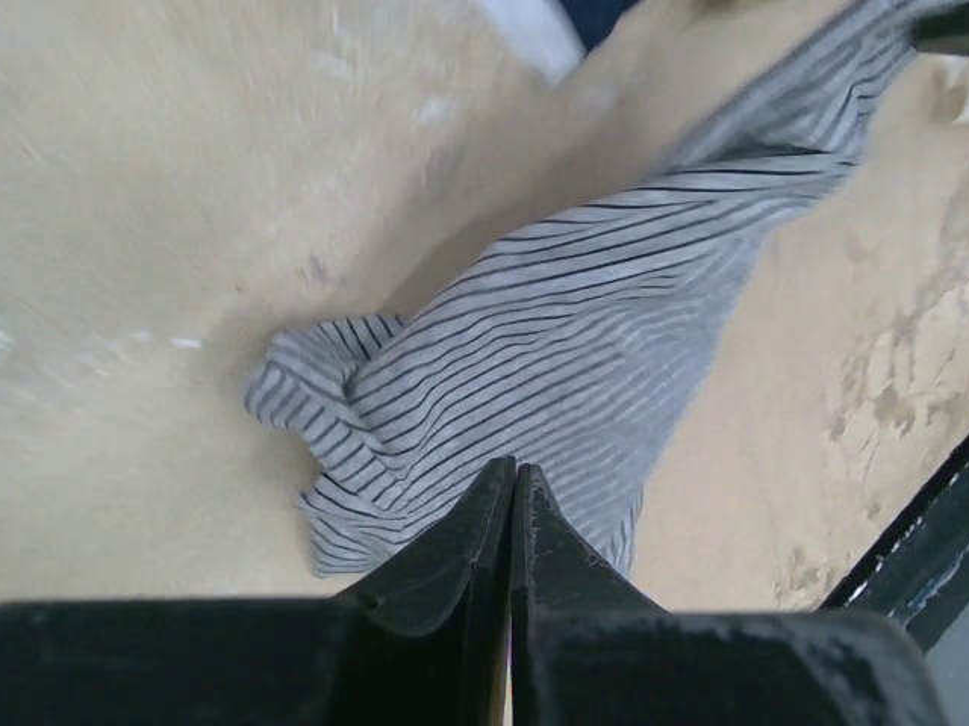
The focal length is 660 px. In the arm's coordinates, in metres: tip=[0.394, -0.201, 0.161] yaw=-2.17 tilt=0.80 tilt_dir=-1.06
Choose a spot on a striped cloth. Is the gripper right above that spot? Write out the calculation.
Striped cloth: pixel (547, 363)
Going straight down, the gripper lands at: (413, 398)
Offset right in the image ≈ 0.052 m
Offset up in the image ≈ 0.010 m
Image right, in the arm's axes = (cos(yaw), sin(yaw)) = (cos(-2.17), sin(-2.17)) = (-0.564, -0.826)
Image up, in the arm's axes = (-sin(yaw), cos(yaw)) = (0.826, -0.564)
Move = offset right × image right + offset up × image up = 0.052 × (-0.564, -0.826) + 0.010 × (0.826, -0.564) = (-0.021, -0.049) m
Target = tip + move = (0.394, -0.201) + (-0.021, -0.049) = (0.373, -0.250) m
Length of the move = √((-0.021)² + (-0.049)²) = 0.053 m
Lined up (within 0.02 m)? 0.053 ≥ 0.02, so no
